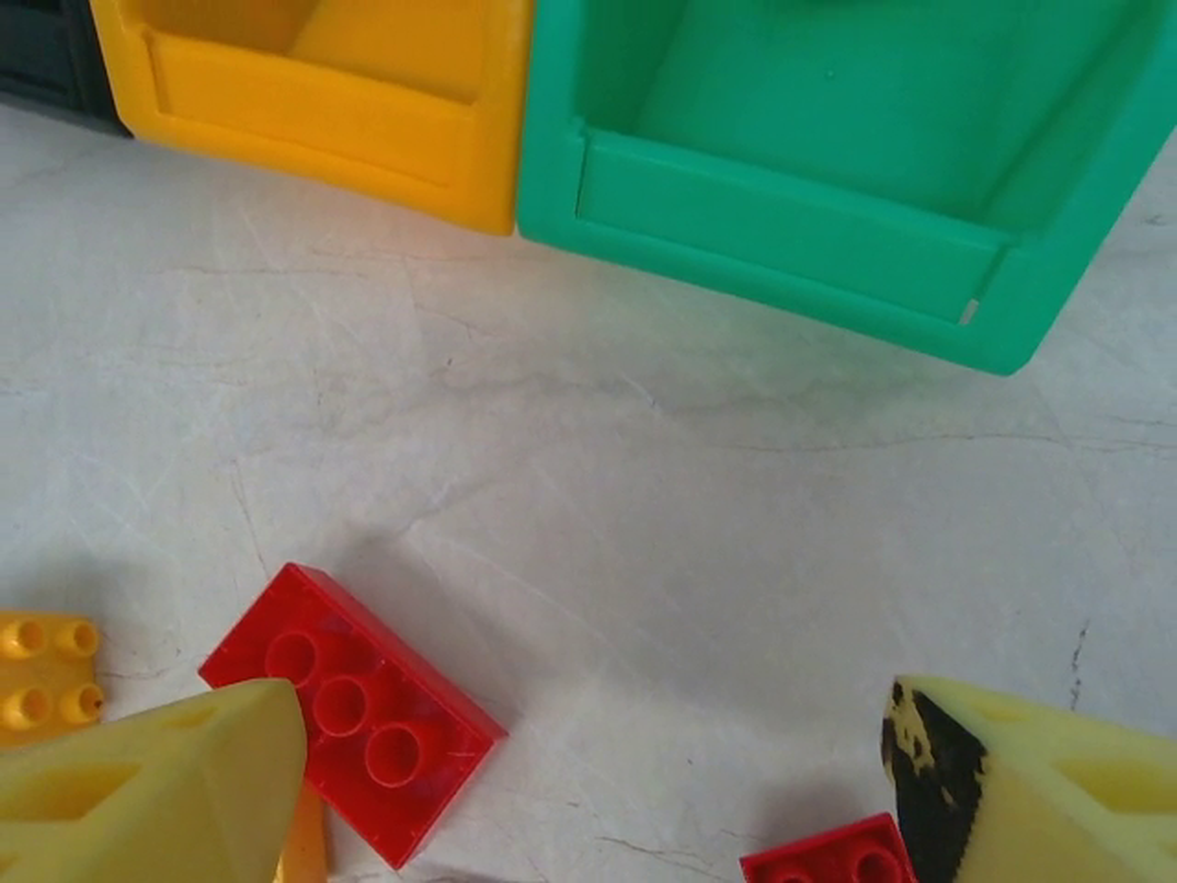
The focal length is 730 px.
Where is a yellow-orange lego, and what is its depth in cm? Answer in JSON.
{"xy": [50, 698], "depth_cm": 16.9}
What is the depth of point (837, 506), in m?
0.18
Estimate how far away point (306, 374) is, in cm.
20.8
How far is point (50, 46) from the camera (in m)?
0.20
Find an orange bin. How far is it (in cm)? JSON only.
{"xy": [390, 100], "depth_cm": 17.5}
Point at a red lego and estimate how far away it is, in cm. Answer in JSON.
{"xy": [398, 740], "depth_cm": 15.7}
